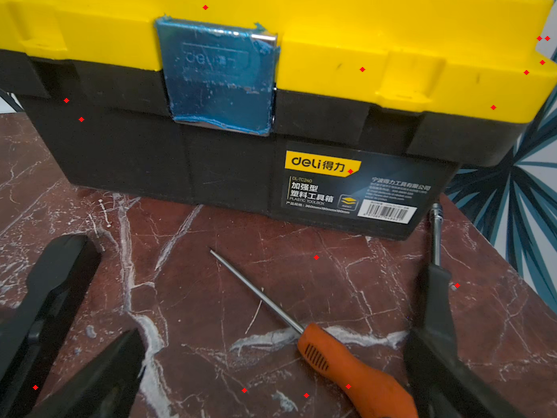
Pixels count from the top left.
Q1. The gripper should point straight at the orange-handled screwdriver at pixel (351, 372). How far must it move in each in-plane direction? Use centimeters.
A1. 4.6 centimeters right, 7.2 centimeters down

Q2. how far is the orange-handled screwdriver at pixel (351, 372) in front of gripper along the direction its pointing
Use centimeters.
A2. around 3.4 centimeters

